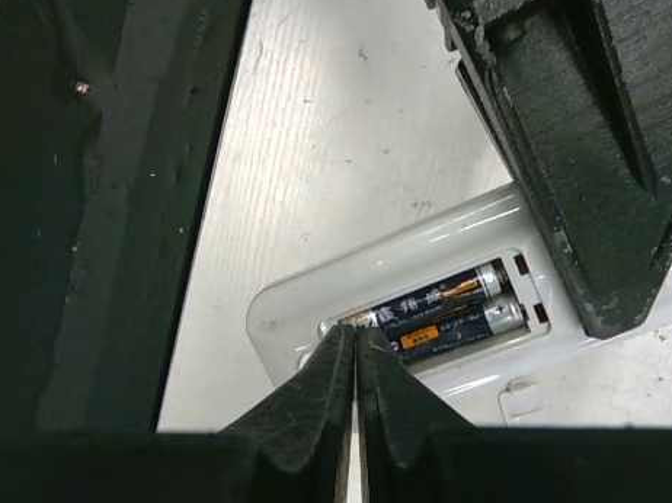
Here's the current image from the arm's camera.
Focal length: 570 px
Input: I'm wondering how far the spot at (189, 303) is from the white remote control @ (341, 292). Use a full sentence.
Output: Between the white remote control @ (341, 292) and the spot at (189, 303), the distance is 202 millimetres.
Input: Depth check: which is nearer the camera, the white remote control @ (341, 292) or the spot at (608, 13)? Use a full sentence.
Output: When the white remote control @ (341, 292) and the spot at (608, 13) are compared by distance to the camera, the closer is the spot at (608, 13).
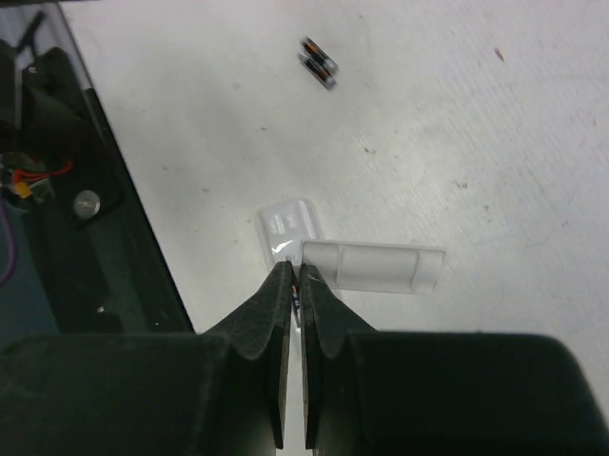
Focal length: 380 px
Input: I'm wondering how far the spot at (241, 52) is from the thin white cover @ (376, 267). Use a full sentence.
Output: Between the thin white cover @ (376, 267) and the spot at (241, 52), the distance is 301 millimetres.
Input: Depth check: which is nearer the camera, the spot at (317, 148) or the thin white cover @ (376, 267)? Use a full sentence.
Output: When the spot at (317, 148) and the thin white cover @ (376, 267) are compared by distance to the camera, the closer is the thin white cover @ (376, 267).
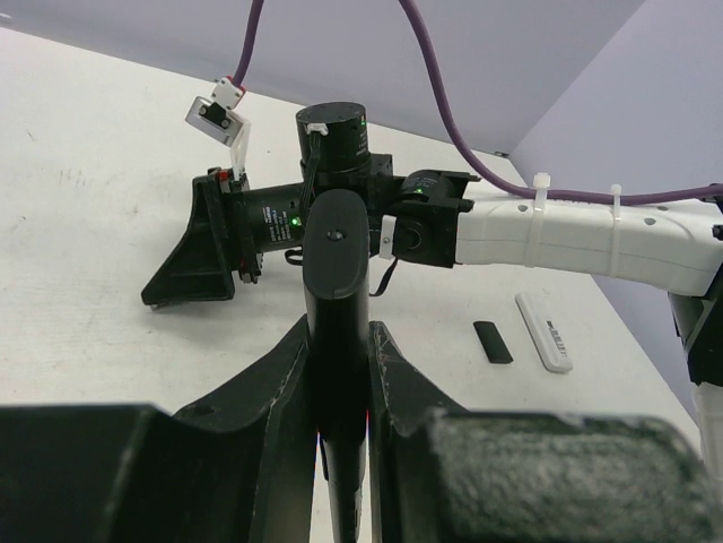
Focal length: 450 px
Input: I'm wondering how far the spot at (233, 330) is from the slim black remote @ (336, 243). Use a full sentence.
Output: Between the slim black remote @ (336, 243) and the spot at (233, 330), the distance is 363 millimetres.
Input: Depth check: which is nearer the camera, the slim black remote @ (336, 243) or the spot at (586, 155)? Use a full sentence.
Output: When the slim black remote @ (336, 243) and the spot at (586, 155) are compared by distance to the camera, the closer is the slim black remote @ (336, 243).
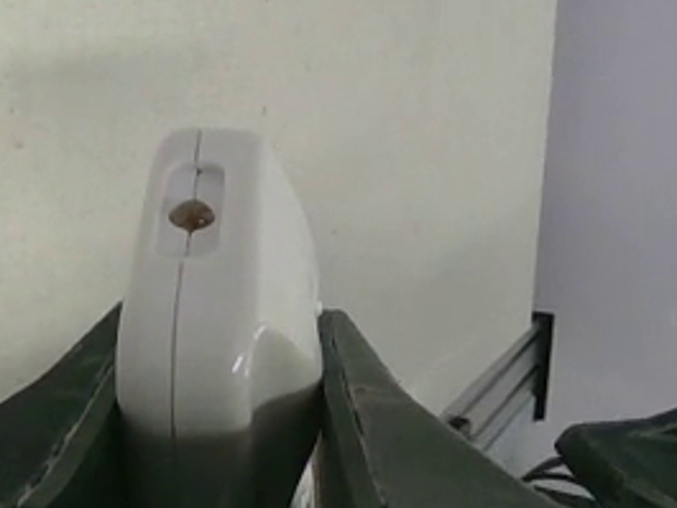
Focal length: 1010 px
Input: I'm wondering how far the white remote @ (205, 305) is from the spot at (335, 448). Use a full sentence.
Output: Between the spot at (335, 448) and the white remote @ (205, 305), the distance is 21 millimetres.
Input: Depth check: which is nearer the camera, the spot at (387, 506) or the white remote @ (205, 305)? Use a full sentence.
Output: When the spot at (387, 506) and the white remote @ (205, 305) are compared by distance to the camera, the closer is the spot at (387, 506).
